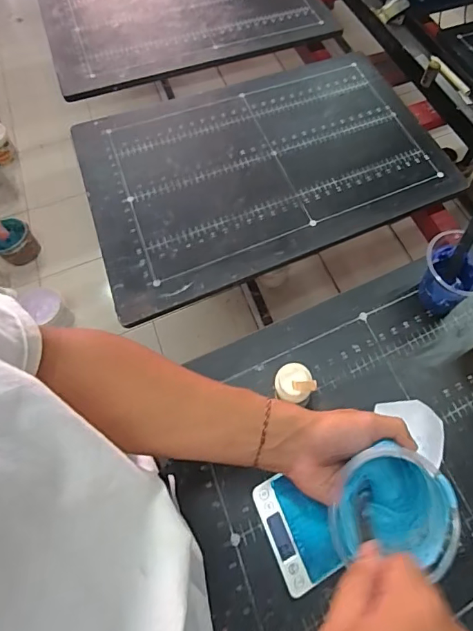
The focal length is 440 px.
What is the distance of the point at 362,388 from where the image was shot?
1.932 feet

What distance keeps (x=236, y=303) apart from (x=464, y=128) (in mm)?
917

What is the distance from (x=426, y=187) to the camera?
665 millimetres

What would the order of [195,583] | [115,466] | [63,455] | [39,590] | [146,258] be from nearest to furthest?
[39,590] < [63,455] < [115,466] < [195,583] < [146,258]

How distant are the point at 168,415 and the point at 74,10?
955 mm

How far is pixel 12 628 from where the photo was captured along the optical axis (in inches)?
11.15

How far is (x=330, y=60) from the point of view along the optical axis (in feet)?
2.520

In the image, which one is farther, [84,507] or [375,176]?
[375,176]

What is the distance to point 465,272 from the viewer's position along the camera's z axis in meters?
0.550

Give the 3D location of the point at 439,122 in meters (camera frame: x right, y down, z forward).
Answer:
(0.390, -0.374, 0.716)

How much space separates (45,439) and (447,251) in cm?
48.1

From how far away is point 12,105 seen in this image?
1870 millimetres

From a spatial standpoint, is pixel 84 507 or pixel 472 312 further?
pixel 472 312

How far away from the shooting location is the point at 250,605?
0.533m

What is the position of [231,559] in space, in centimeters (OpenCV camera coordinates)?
(0.7, 23.7, 55.0)

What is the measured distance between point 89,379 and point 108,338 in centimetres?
3.5

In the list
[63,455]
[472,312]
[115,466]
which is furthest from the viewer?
[472,312]

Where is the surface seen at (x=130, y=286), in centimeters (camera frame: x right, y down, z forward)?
(-14.3, -5.9, 67.1)

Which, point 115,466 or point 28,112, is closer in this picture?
point 115,466

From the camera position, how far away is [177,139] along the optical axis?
2.481 ft

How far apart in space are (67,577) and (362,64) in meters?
0.852

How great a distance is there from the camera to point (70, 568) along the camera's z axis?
0.326 metres

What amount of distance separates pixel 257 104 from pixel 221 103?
6.8 centimetres
